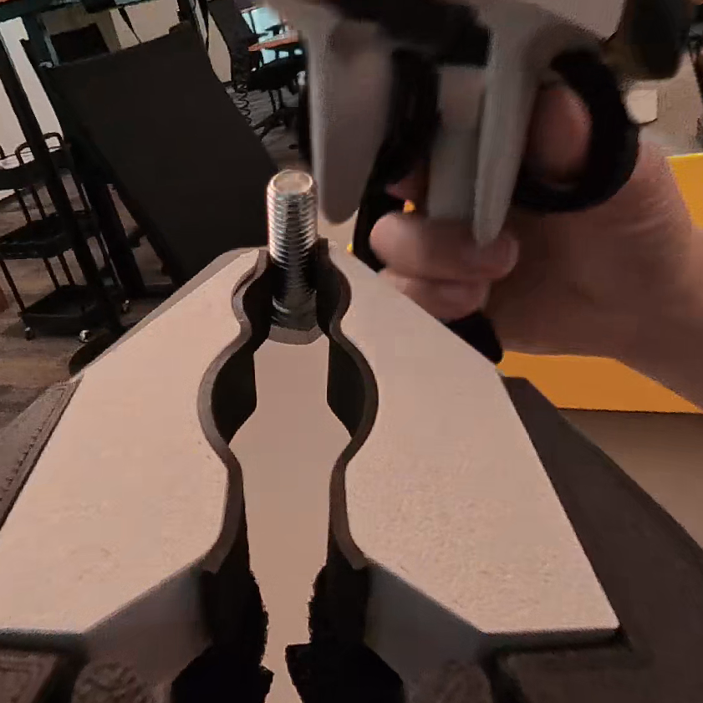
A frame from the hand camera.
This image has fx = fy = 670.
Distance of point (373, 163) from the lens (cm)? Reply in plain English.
In camera coordinates, point (373, 163) has a depth of 17.1 cm.

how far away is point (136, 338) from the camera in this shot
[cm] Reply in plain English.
Relative to the camera, point (136, 338) sits at a depth of 10.2 cm.

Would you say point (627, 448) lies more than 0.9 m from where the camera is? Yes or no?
no

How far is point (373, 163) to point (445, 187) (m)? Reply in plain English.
Measured in 3D, the distance from point (373, 163) to point (445, 187) is 0.034 m.

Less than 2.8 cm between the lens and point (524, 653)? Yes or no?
no

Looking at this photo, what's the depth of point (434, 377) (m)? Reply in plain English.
The camera is separated from point (434, 377) by 0.098 m.

